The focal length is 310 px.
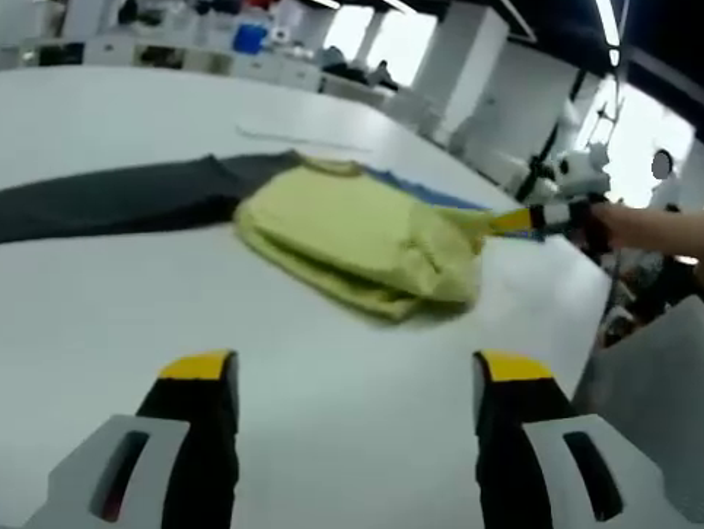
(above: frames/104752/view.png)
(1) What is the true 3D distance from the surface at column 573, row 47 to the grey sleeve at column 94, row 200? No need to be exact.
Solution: 5.3 m
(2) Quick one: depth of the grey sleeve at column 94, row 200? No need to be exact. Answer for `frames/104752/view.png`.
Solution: 0.2 m
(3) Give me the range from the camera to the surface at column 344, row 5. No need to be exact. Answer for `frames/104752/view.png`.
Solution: 4.8 m
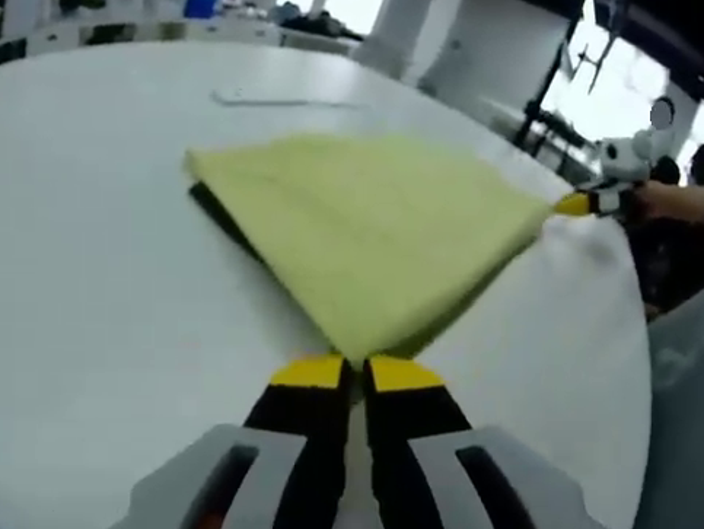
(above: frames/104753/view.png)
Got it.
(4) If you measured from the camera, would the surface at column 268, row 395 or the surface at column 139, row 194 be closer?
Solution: the surface at column 268, row 395
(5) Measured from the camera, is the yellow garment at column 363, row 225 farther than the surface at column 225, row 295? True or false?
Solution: true
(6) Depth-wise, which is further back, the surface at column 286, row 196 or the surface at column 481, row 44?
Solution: the surface at column 481, row 44
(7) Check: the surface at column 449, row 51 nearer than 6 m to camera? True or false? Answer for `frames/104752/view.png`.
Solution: true
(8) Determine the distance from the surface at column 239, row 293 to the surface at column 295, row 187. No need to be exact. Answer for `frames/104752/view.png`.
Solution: 0.2 m
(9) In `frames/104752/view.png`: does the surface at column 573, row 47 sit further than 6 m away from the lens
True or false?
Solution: false
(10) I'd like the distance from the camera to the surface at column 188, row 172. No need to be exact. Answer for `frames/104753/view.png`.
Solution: 0.2 m
